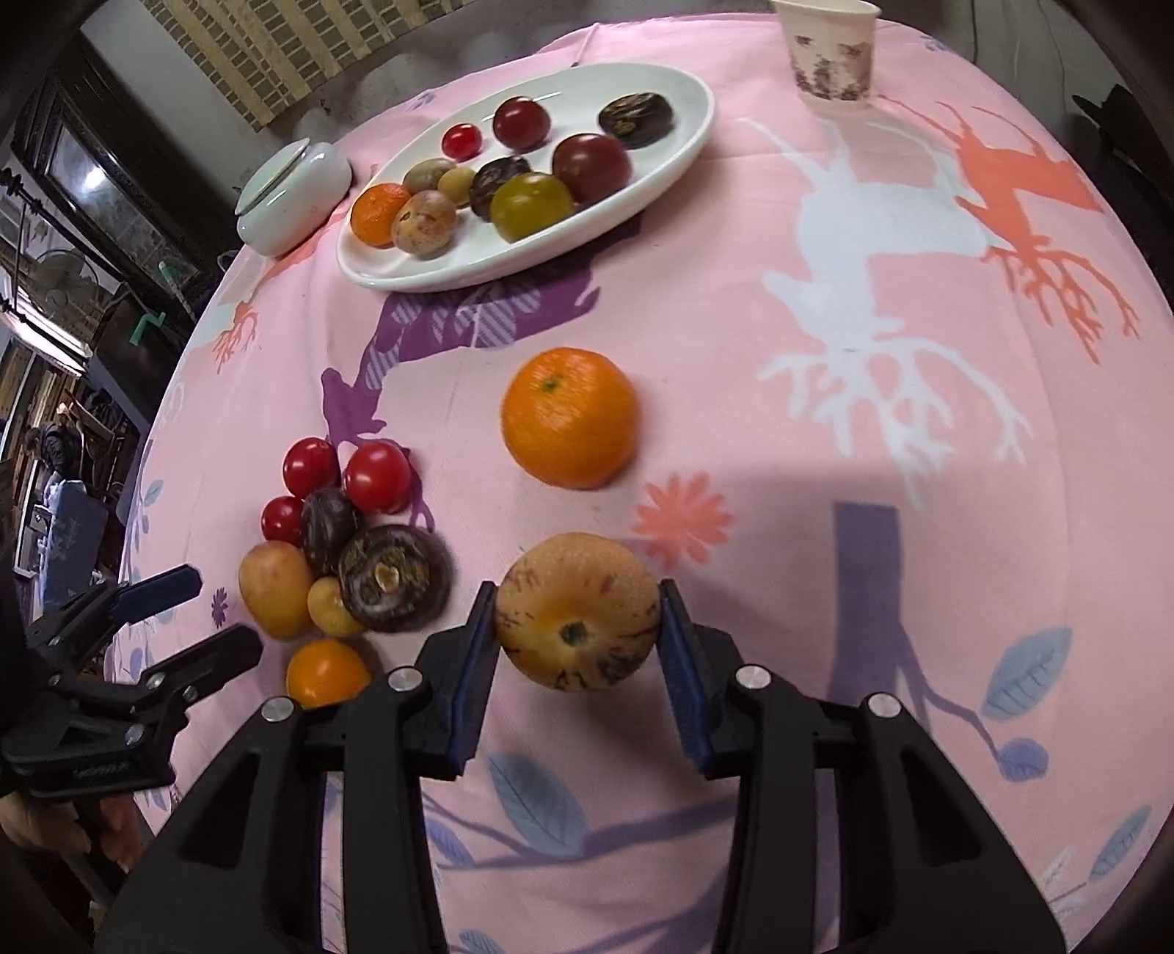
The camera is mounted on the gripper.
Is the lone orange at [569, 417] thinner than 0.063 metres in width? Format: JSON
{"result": true}

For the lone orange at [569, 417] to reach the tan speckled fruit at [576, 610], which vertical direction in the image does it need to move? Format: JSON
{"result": "down"}

